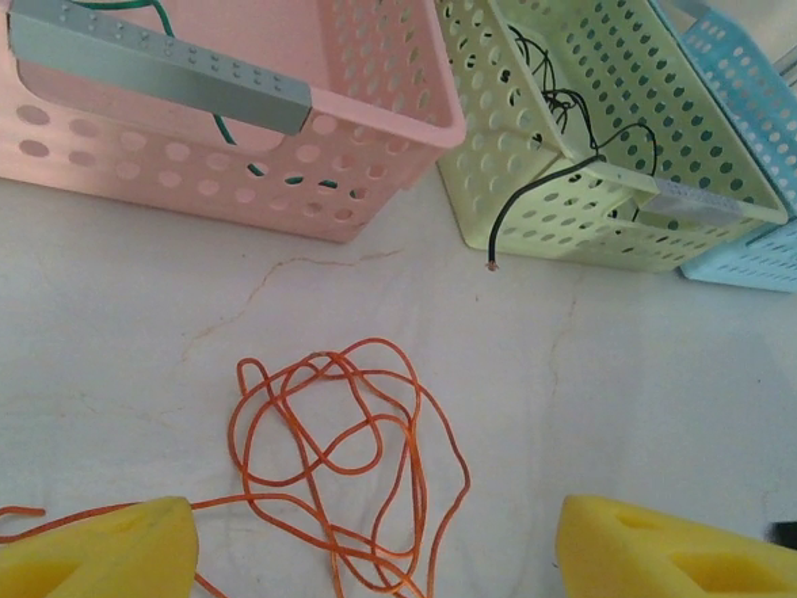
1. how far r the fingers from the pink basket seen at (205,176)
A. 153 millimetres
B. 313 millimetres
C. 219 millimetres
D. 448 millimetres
A. 153 millimetres
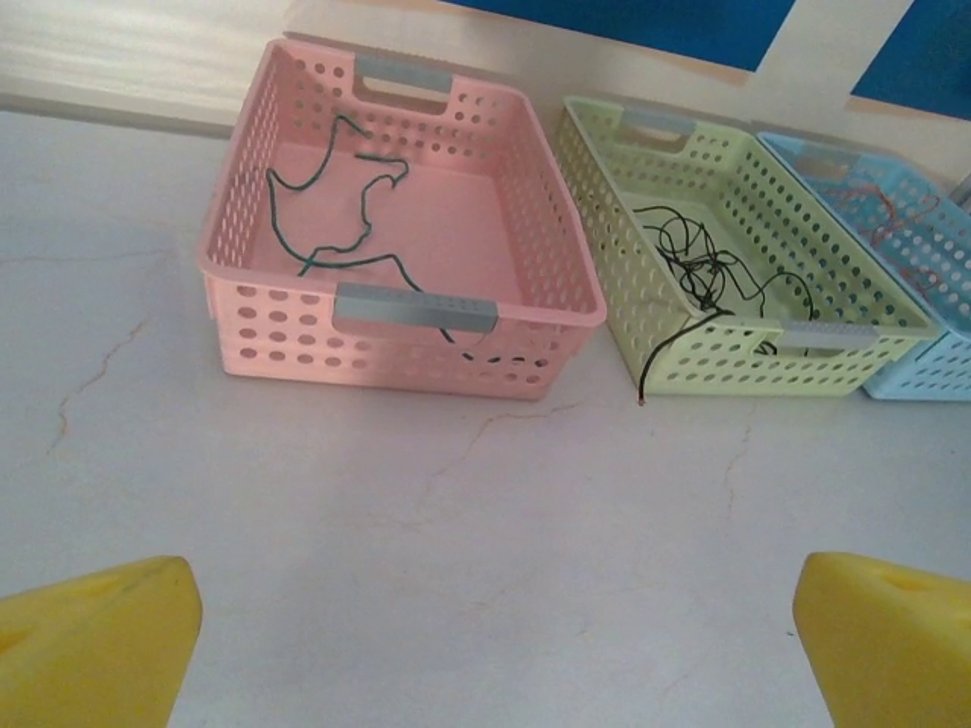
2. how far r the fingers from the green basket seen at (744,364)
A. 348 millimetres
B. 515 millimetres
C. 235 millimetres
A. 348 millimetres
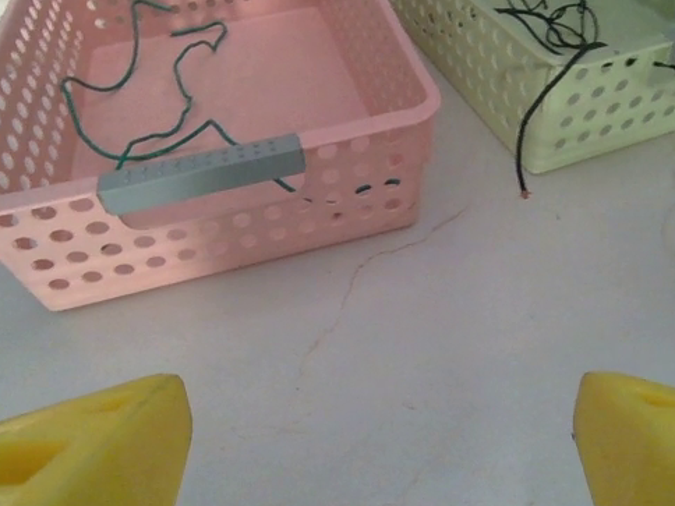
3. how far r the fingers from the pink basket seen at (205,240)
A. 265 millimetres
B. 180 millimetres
B. 180 millimetres
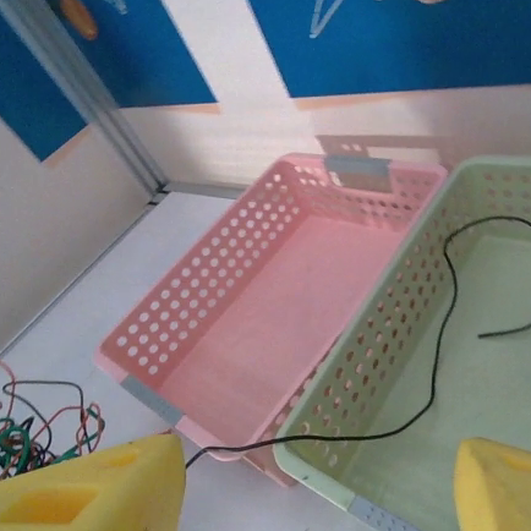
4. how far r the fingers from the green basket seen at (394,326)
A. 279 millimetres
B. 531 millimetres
A. 279 millimetres
